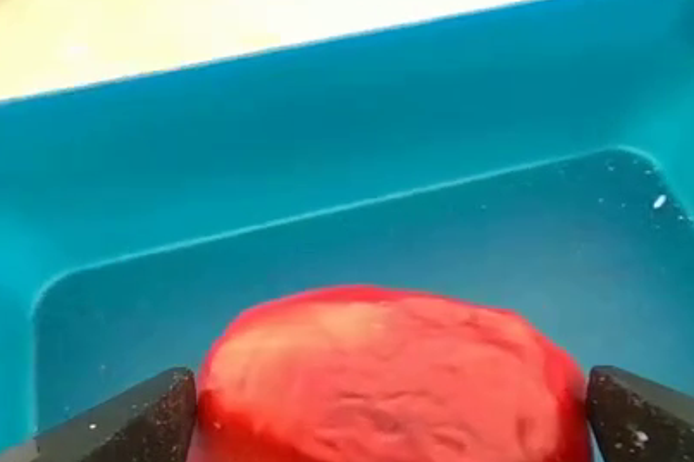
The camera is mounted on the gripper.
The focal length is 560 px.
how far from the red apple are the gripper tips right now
Approximately 16 millimeters.

